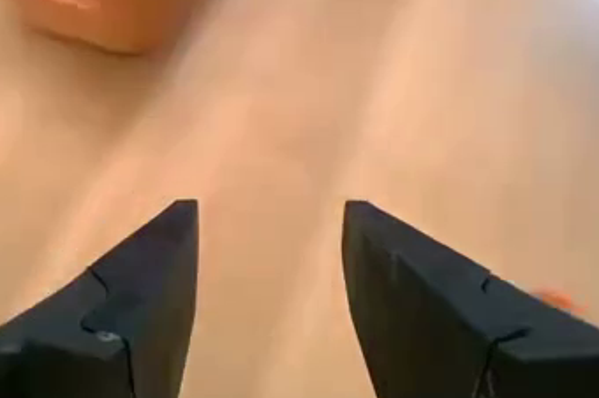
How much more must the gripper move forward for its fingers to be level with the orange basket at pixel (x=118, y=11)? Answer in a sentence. The forward offset of the orange basket at pixel (x=118, y=11) from the gripper's fingertips along the gripper's axis is 6 inches.
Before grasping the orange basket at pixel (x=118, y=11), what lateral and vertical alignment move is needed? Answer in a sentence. Aligning the claw with the orange basket at pixel (x=118, y=11) in the gripper's own frame takes 2 inches to the left and 1 inch up.
